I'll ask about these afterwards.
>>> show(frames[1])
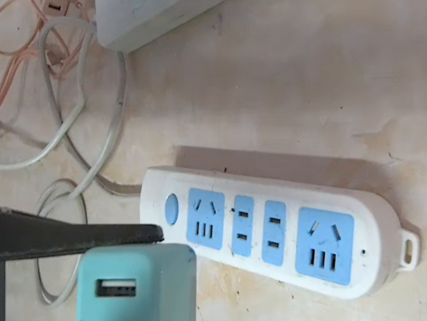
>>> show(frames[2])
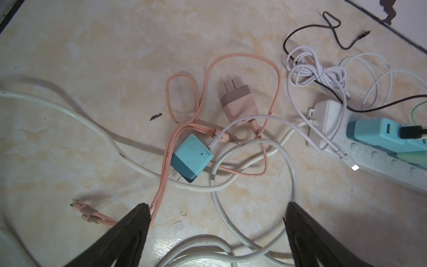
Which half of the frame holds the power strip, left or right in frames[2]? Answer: right
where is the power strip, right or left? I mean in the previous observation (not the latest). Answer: right
